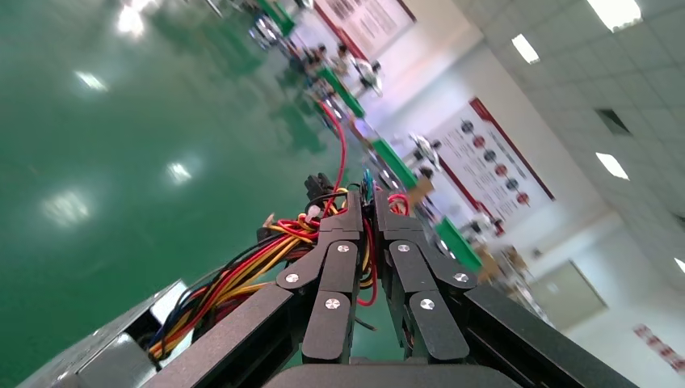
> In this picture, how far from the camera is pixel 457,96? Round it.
I'd estimate 6.0 m.
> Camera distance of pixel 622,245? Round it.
It's roughly 5.8 m from the lens.
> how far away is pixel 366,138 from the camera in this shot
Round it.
Roughly 5.8 m.
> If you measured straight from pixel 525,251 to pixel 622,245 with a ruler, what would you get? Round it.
Roughly 1.5 m.
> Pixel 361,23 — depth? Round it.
It's roughly 5.9 m from the lens.
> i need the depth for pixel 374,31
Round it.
Somewhere near 5.9 m.
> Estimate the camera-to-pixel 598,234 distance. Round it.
I'd say 5.8 m.
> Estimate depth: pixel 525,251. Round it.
The depth is 6.1 m.
